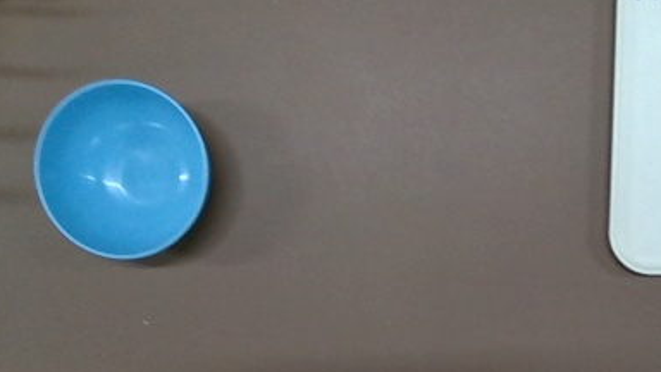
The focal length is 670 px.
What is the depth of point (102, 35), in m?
0.548
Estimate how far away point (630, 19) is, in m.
0.524
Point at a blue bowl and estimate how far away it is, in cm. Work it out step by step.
Location: (123, 159)
Edges: (122, 80), (122, 259)
Span in pixels = 259 - 80 = 179 px
Real span ≈ 14.0 cm
Distance from the camera = focal length · real span / span in pixels = 670 · 14.0 / 179 = 52.4 cm
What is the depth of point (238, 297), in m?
0.560
